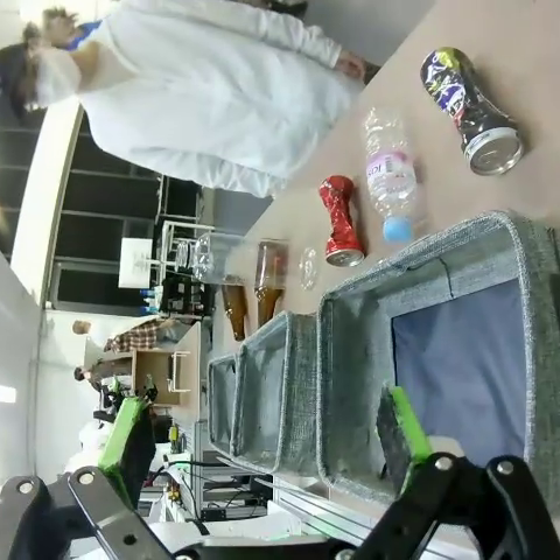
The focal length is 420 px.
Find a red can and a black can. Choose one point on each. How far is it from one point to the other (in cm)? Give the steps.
Red can: pixel (341, 218), depth ~ 55.5 cm
Black can: pixel (469, 97), depth ~ 31.2 cm
Difference in the image plane ~ 10.4 cm
Depth difference = 55.5 - 31.2 = 24.3 cm
Distance = sqrt(difference in the image plane**2 + depth difference**2) = sqrt(10.4**2 + 24.3**2) = 26.4 cm
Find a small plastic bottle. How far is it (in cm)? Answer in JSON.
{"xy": [387, 174], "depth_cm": 43.6}
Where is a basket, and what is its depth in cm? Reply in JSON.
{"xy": [548, 350], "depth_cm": 22.1}
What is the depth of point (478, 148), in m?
0.296
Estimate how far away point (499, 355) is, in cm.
31.4
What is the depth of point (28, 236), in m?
4.142
